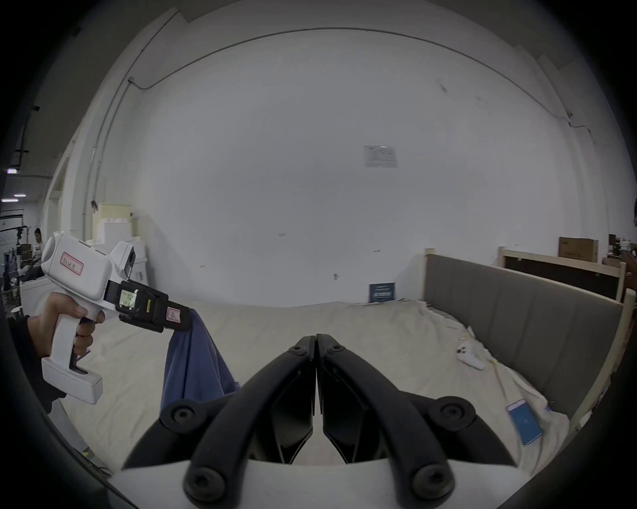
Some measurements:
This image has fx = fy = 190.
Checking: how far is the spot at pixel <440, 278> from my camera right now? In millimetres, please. 881 millimetres
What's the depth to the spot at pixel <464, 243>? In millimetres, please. 1145 millimetres
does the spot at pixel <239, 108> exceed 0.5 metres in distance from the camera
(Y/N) Y
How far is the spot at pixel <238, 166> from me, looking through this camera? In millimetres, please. 1165 millimetres
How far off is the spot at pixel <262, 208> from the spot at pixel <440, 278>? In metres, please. 1.163 metres
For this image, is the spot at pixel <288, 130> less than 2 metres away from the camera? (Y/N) Y
